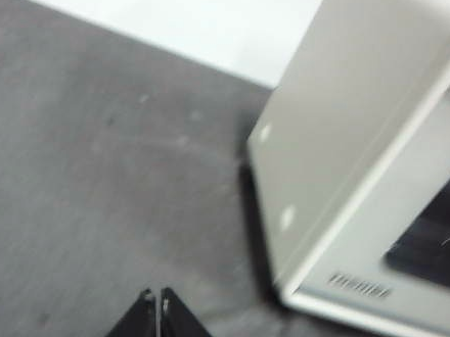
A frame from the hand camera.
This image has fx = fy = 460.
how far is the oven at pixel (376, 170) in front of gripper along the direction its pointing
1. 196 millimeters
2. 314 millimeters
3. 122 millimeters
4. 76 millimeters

3

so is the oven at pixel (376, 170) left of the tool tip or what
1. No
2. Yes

1

